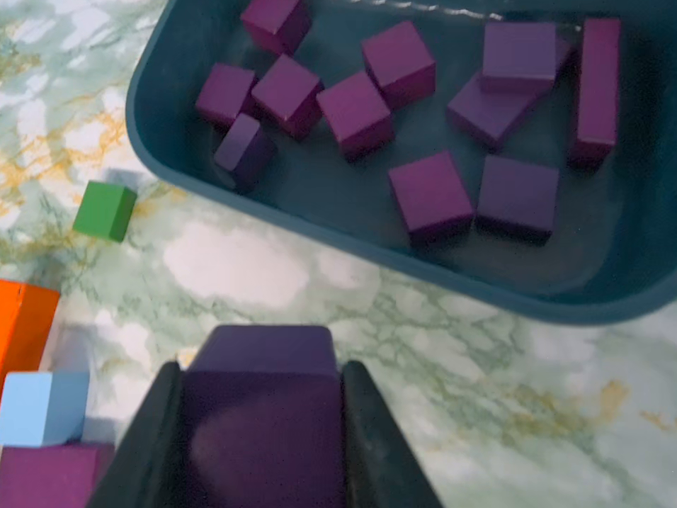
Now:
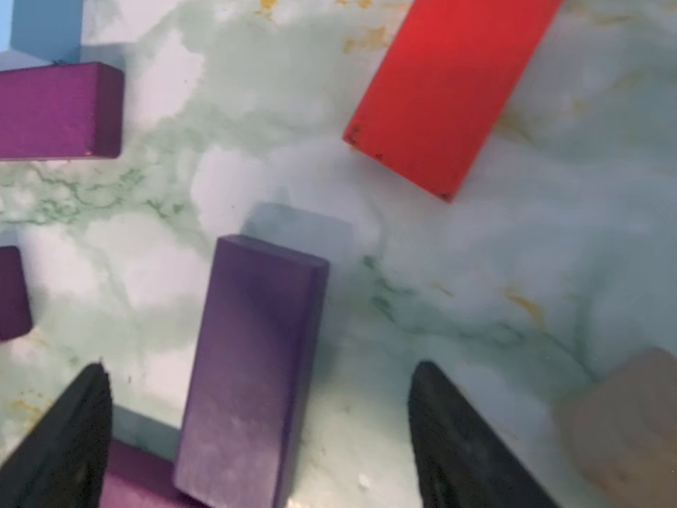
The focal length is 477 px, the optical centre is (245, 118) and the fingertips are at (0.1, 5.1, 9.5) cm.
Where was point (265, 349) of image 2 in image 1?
out of view
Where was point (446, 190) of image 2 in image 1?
out of view
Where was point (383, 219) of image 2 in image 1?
out of view
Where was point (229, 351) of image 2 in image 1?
out of view
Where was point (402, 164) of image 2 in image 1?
out of view
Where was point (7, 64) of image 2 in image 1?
[36, 446]
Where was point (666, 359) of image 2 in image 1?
out of view
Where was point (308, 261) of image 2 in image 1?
out of view
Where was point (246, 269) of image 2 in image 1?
out of view
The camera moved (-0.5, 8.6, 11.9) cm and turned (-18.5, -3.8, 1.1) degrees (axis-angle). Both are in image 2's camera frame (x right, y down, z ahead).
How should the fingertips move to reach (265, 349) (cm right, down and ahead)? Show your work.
Match in image 1: out of view, so can't triangulate
Depth: about 11.8 cm
Right of the camera: about 0.5 cm
Down from the camera: about 5.4 cm
From the fingertips = (right, down, depth) - fingertips = (0.5, 5.4, 11.8) - (0.1, 5.1, 9.5) = (0.4, 0.3, 2.3) cm
If I closed now, would that point be between the fingertips? no
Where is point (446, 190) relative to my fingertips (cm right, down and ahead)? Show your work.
Match in image 1: out of view, so can't triangulate
Depth: about 11.0 cm
Right of the camera = (x - centre x) * depth / focal length = (446 - 245) * 11.0 / 477 = 4.6 cm
Down from the camera = (y - centre y) * depth / focal length = (190 - 118) * 11.0 / 477 = 1.7 cm
From the fingertips = (right, down, depth) - fingertips = (4.6, 1.7, 11.0) - (0.1, 5.1, 9.5) = (4.5, -3.4, 1.5) cm
If I closed now, would that point be between the fingertips? no
